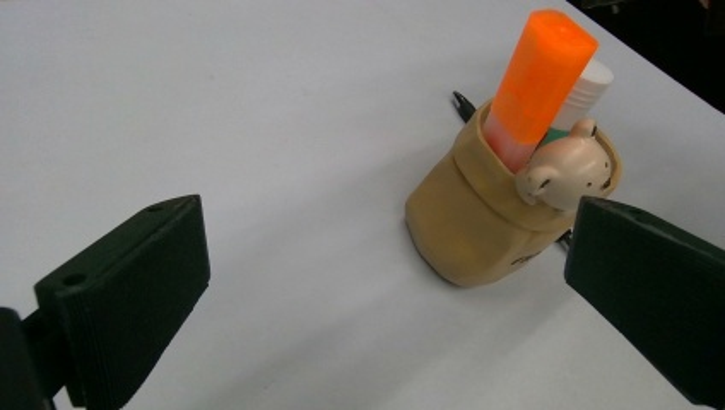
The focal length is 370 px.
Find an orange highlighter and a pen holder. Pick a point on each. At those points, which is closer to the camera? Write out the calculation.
Orange highlighter: pixel (554, 50), depth ≈ 11.3 cm
Pen holder: pixel (481, 233), depth ≈ 16.8 cm
Depths: 11.3 < 16.8
Answer: orange highlighter
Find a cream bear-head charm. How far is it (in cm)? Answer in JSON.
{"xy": [565, 175], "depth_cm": 12.7}
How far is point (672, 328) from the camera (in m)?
0.07
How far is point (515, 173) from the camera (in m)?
0.15
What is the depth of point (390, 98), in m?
0.28
